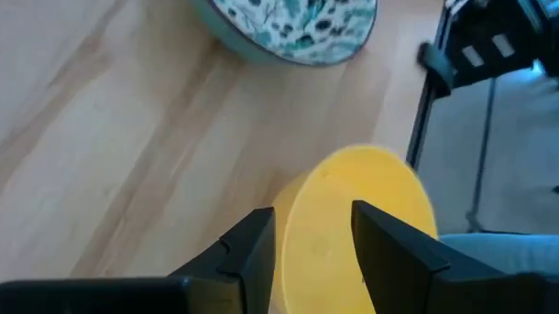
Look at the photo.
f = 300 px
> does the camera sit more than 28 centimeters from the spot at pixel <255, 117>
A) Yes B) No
B
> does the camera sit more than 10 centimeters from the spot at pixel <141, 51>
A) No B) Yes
B
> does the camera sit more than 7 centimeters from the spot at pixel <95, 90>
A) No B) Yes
B
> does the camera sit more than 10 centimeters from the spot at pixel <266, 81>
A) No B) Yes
B
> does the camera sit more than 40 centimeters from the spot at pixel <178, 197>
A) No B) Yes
A
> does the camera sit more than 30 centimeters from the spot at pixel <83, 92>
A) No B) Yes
A
